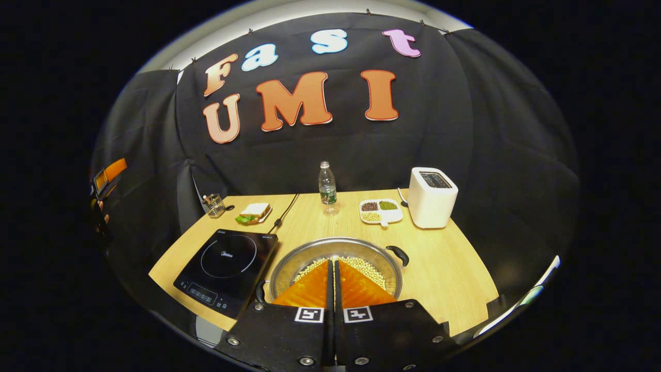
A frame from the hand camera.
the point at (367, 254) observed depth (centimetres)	36.7
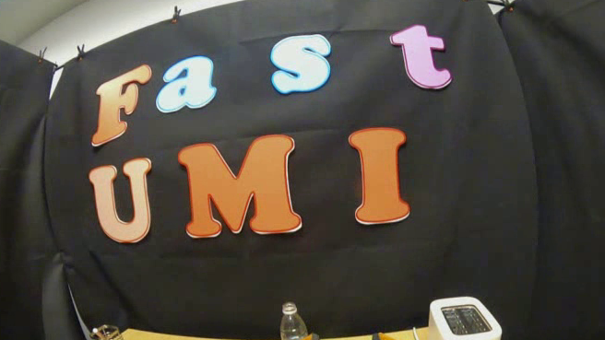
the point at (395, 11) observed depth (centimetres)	94.6
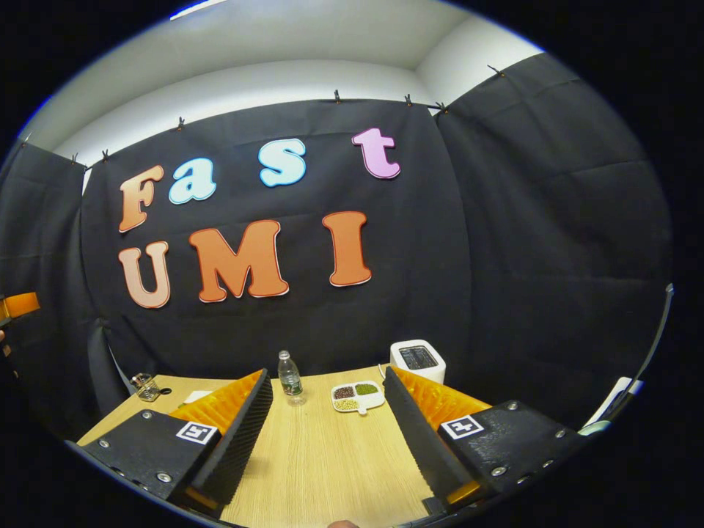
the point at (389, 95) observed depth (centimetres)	111.0
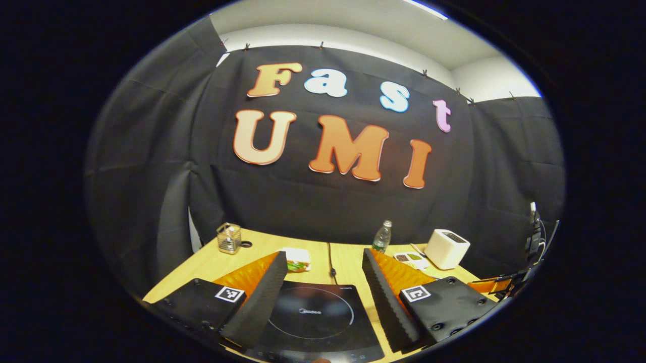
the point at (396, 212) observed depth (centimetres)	77.9
